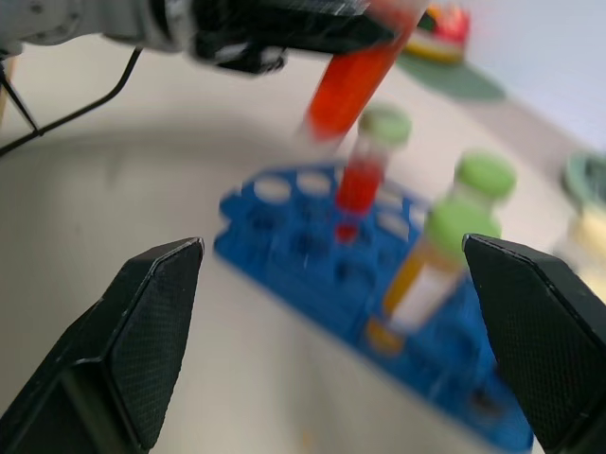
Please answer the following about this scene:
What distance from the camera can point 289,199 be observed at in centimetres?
27.9

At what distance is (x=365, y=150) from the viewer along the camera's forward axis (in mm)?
250

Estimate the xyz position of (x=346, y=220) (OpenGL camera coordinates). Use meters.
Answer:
(0.035, 0.004, -0.275)

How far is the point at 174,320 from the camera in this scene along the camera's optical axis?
0.08 metres

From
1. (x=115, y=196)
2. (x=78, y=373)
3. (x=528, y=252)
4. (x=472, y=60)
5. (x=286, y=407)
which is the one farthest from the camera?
(x=472, y=60)

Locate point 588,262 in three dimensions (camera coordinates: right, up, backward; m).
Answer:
(0.157, -0.020, -0.199)

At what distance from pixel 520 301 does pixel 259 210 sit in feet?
0.66

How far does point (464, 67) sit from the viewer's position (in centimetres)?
76.0

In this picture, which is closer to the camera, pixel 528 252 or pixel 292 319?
pixel 528 252

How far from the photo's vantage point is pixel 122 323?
0.06 meters

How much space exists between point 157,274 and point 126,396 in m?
0.02

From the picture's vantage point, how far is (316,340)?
9.62 inches

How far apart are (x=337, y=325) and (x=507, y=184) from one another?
0.13 meters

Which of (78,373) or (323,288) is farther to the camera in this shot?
(323,288)

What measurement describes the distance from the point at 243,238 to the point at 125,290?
7.53 inches

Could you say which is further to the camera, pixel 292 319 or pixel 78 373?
pixel 292 319

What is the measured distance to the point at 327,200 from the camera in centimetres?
28.8

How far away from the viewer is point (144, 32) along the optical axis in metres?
0.22

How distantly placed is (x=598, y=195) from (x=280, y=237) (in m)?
0.43

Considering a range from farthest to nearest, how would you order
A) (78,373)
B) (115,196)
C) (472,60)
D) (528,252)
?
(472,60), (115,196), (528,252), (78,373)

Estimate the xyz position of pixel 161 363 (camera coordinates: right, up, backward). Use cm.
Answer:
(-2.7, -2.7, -7.2)

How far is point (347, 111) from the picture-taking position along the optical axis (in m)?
0.24

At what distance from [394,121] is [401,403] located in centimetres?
17.4
